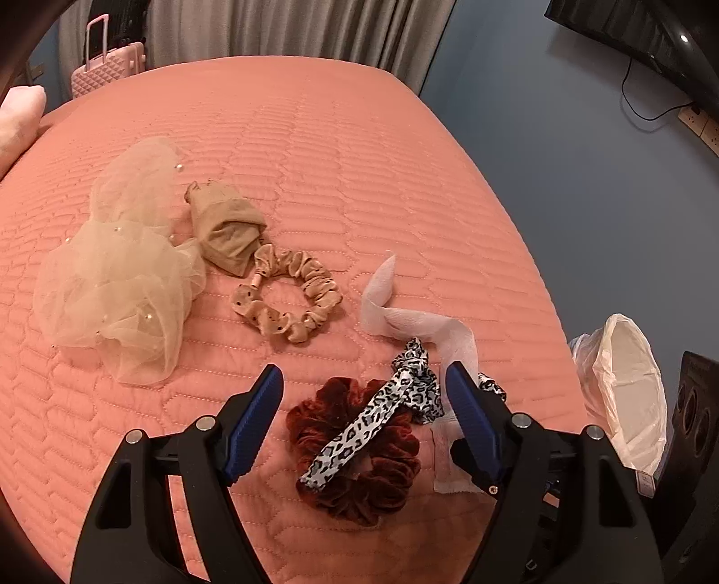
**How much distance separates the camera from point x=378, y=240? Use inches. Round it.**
9

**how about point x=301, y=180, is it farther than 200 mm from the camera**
Yes

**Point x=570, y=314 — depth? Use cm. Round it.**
67

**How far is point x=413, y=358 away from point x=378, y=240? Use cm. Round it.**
12

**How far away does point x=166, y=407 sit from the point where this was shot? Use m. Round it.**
0.12

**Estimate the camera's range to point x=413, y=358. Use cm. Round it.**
16

